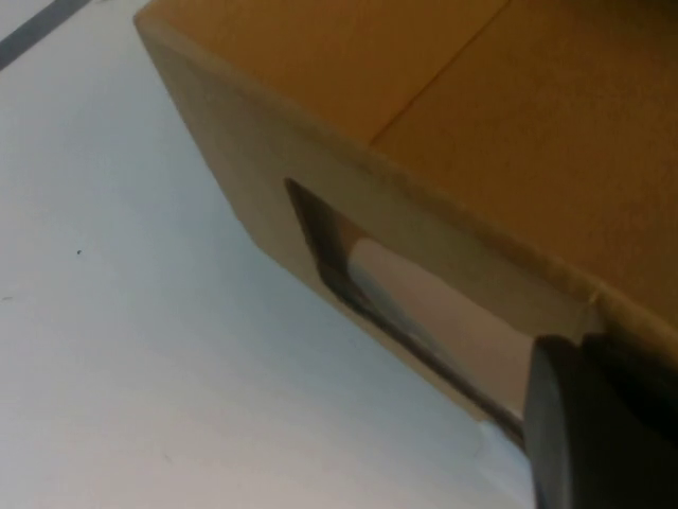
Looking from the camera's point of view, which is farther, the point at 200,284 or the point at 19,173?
the point at 19,173

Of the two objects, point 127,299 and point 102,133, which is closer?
point 127,299

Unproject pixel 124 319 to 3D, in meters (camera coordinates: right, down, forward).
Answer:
(-0.129, 0.037, 0.404)

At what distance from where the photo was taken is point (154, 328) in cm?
39.9

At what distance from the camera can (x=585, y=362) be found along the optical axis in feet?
0.319

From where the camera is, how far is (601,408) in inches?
3.11

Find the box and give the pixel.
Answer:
(477, 127)

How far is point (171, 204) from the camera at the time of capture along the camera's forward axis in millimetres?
452

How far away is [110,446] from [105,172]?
210 millimetres

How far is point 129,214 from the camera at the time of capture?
17.72 inches

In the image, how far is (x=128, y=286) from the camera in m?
0.417

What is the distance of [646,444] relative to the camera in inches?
2.66

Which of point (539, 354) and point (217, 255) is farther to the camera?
point (217, 255)

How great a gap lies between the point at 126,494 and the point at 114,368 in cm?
7.6

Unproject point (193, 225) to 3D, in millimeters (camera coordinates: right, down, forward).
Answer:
(-94, -25, 440)

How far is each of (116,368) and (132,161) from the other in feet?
0.552

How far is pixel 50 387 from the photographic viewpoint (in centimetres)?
38.0

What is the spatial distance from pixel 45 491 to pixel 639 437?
1.147 ft
